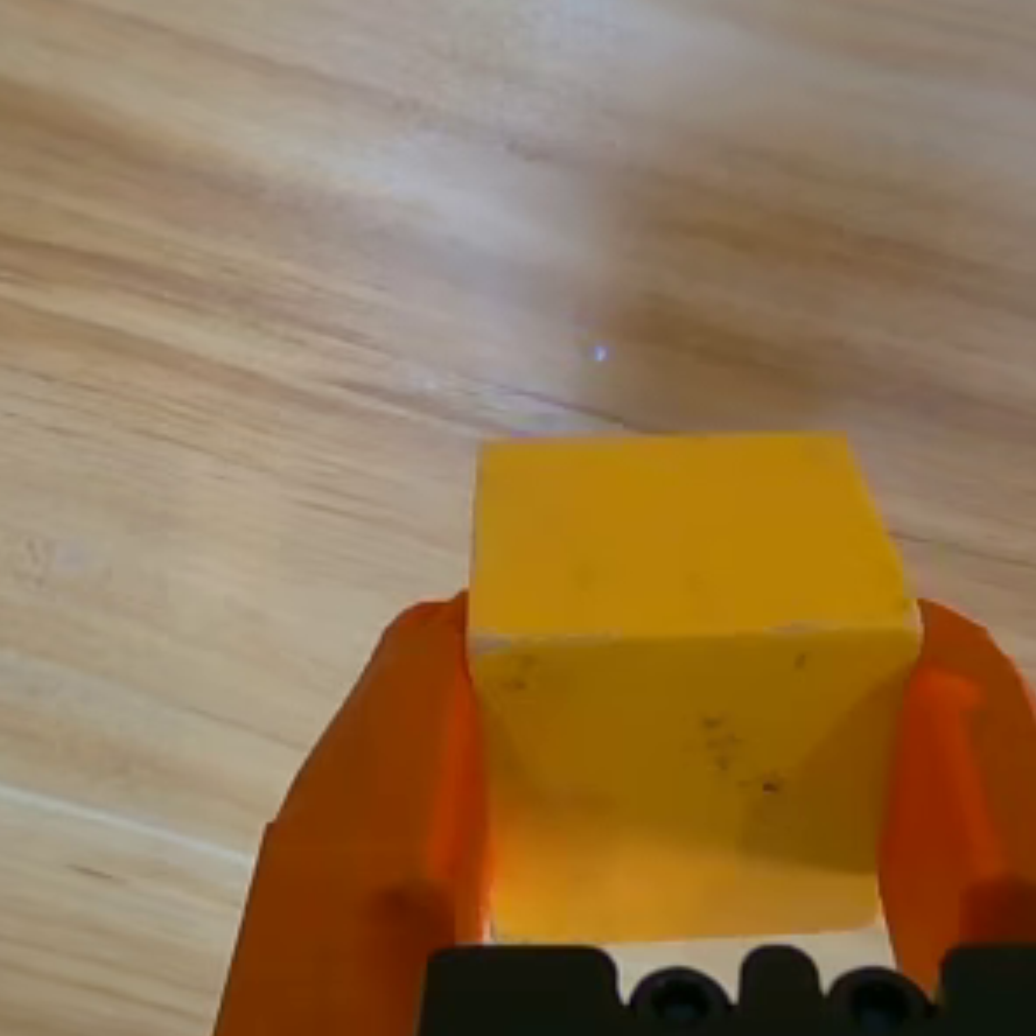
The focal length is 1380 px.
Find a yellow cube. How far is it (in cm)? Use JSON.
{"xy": [687, 603], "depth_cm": 12.6}
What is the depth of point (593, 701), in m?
0.127
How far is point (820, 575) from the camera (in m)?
0.129
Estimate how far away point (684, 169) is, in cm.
18.9
